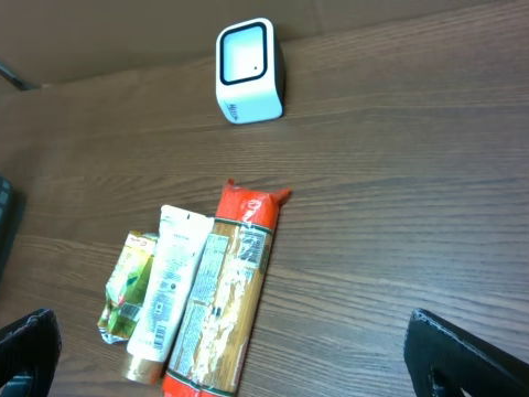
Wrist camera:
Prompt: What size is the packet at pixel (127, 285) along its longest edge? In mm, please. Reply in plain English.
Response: From one end to the other, the packet at pixel (127, 285) is roughly 138mm.

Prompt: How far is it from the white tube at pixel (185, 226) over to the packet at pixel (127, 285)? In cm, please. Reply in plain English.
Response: The distance of the white tube at pixel (185, 226) from the packet at pixel (127, 285) is about 10.3cm.

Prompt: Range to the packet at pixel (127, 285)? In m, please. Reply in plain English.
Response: Along the camera's viewing axis, the packet at pixel (127, 285) is 0.446m out.

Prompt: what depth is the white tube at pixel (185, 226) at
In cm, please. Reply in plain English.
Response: Measured from the camera, the white tube at pixel (185, 226) is 46.7cm away.

